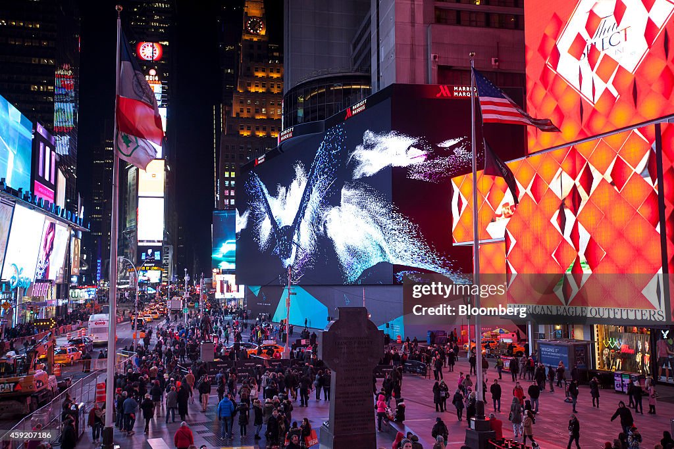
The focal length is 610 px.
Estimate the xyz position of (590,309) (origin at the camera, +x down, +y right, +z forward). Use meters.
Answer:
(4.71, 13.97, 33.44)

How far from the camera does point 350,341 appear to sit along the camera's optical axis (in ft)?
47.9

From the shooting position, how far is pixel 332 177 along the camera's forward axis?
7069cm

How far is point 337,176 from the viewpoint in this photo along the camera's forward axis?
68938 mm

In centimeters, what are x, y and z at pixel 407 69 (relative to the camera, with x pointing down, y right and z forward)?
(-1609, 733, 6288)

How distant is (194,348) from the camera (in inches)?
1476

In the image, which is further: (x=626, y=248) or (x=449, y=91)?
(x=449, y=91)

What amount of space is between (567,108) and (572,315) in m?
12.3

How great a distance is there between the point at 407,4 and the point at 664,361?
45149 millimetres

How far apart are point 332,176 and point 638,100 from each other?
41995 millimetres

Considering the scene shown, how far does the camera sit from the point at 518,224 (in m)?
39.7

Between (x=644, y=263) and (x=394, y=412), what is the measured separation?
15699 millimetres

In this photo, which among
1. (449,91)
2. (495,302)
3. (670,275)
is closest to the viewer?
(670,275)

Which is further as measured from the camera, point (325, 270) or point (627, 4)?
point (325, 270)

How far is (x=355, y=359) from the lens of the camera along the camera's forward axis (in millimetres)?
14664

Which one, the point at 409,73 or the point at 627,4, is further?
the point at 409,73

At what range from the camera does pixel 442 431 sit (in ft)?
56.3

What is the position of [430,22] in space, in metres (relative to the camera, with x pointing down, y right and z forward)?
(-21.07, 9.71, 63.31)

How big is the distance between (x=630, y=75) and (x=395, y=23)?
3426 centimetres

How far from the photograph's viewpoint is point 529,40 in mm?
40844

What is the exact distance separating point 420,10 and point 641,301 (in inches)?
1677

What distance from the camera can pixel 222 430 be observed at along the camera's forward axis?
20000 mm

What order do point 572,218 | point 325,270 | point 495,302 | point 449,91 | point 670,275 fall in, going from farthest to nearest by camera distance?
point 325,270, point 449,91, point 495,302, point 572,218, point 670,275
